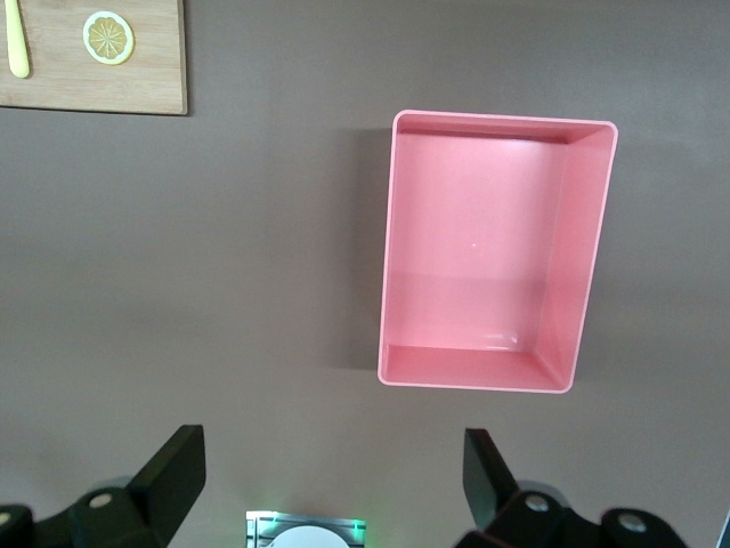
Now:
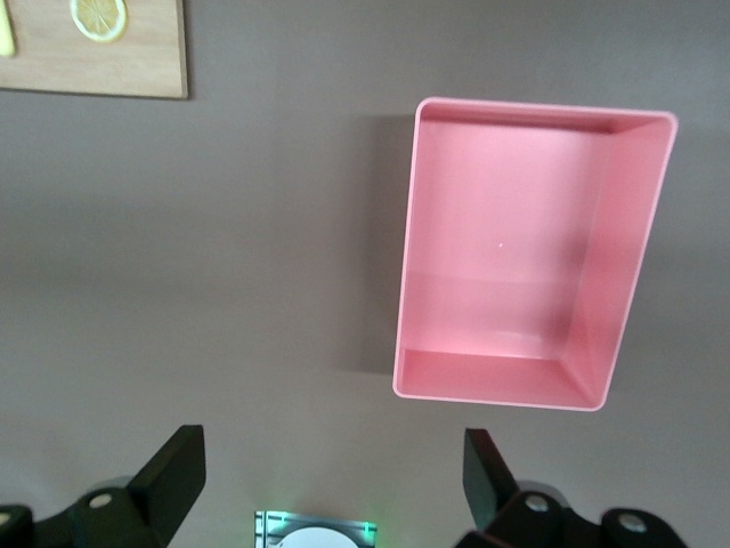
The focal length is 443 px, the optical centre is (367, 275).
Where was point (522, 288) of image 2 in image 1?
[495, 284]
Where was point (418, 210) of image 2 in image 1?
[397, 214]
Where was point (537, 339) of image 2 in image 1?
[510, 332]
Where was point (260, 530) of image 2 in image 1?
[251, 532]
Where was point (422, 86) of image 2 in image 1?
[399, 102]
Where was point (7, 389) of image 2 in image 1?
[3, 395]
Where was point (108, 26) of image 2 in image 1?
[117, 51]
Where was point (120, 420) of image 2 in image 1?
[115, 423]
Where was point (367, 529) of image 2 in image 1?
[357, 527]
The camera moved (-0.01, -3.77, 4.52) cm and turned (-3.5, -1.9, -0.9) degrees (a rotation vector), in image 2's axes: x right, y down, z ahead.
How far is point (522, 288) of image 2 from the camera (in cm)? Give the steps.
In image 1: (495, 284)
Lens distortion: small
With the camera's turn undone = (495, 284) rotated by (3.5, 1.9, 0.9) degrees = (511, 259)
Parallax in y = 259 - 288 = -29 px
Pixels from centre = 259 - 275 = -16 px
Depth = (focal length * move down - pixels from centre * move ahead) / parallax = (443 * (-3.77) - (-16) * 4.52) / (-29) = (-1670.11 - (-72.32)) / (-29) = -1597.79 / (-29) = 55.1 cm
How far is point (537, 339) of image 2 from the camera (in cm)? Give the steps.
In image 1: (510, 332)
Lens distortion: small
With the camera's turn undone = (510, 332) rotated by (3.5, 1.9, 0.9) degrees = (525, 308)
Parallax in y = 308 - 339 = -31 px
Pixels from centre = 308 - 275 = 33 px
Depth = (focal length * move down - pixels from centre * move ahead) / parallax = (443 * (-3.77) - 33 * 4.52) / (-31) = (-1670.11 - 149.16) / (-31) = -1819.27 / (-31) = 58.7 cm
